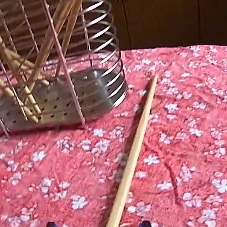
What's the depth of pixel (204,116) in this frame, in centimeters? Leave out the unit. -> 21.0
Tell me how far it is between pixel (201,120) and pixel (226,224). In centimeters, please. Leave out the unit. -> 9.5
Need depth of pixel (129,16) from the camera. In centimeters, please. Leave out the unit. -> 126.8
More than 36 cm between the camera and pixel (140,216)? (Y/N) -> N
